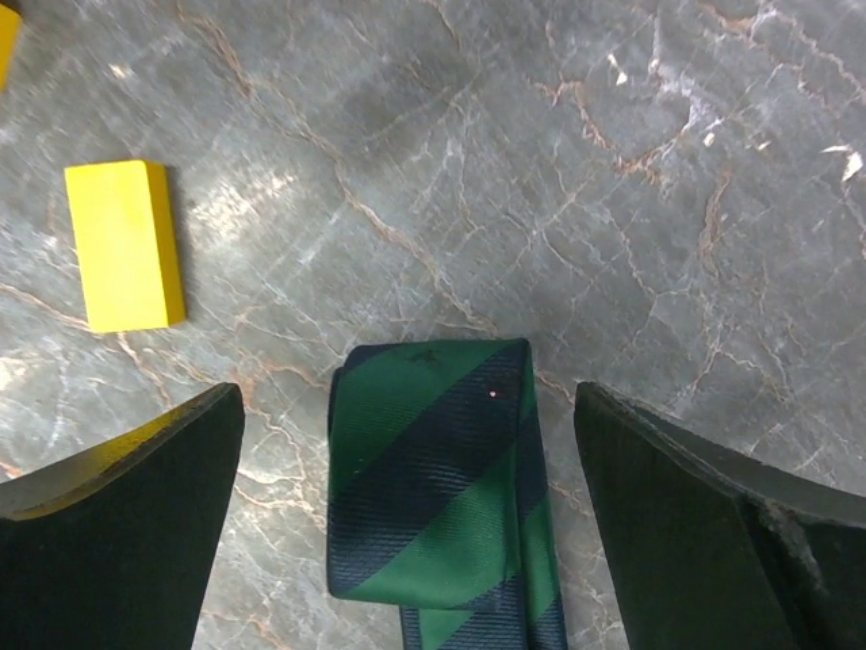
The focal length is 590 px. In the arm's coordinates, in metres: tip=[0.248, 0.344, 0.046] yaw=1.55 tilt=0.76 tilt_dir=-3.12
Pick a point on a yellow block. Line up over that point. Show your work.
Yellow block: at (115, 190)
Where the gripper would land: (407, 392)
Offset right in the picture: about -0.088 m
Offset up in the picture: about 0.054 m
Picture right, in the arm's axes = (cos(yaw), sin(yaw)) = (cos(1.55), sin(1.55)) = (0.021, 1.000)
Picture up, in the arm's axes = (-sin(yaw), cos(yaw)) = (-1.000, 0.021)
Move = offset right * picture right + offset up * picture up = -0.088 * (0.021, 1.000) + 0.054 * (-1.000, 0.021) = (-0.056, -0.087) m
Goal = tip + move = (0.248, 0.344) + (-0.056, -0.087) = (0.192, 0.257) m
Length of the move = sqrt((-0.056)^2 + (-0.087)^2) = 0.103 m
Lined up already (within 0.02 m)? 0.103 >= 0.02, so no
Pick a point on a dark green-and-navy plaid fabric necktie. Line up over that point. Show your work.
Dark green-and-navy plaid fabric necktie: at (443, 551)
Where the gripper would land: (407, 392)
Offset right in the picture: about 0.009 m
Offset up in the picture: about -0.037 m
Picture right, in the arm's axes = (cos(yaw), sin(yaw)) = (cos(1.55), sin(1.55)) = (0.021, 1.000)
Picture up, in the arm's axes = (-sin(yaw), cos(yaw)) = (-1.000, 0.021)
Move = offset right * picture right + offset up * picture up = 0.009 * (0.021, 1.000) + (-0.037) * (-1.000, 0.021) = (0.037, 0.008) m
Goal = tip + move = (0.248, 0.344) + (0.037, 0.008) = (0.285, 0.352) m
Length of the move = sqrt(0.037^2 + 0.008^2) = 0.038 m
Lined up already (within 0.02 m)? 0.038 >= 0.02, so no
